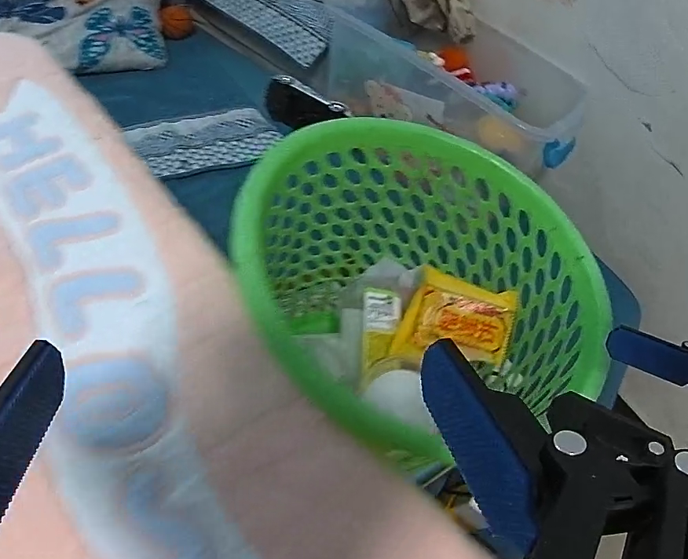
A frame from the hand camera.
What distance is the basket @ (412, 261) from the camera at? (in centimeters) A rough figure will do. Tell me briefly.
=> The basket @ (412, 261) sits about 47 cm away.
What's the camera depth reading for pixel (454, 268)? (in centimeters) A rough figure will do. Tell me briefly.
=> Around 45 cm.
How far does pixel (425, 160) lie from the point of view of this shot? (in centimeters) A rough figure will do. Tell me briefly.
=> Approximately 39 cm.
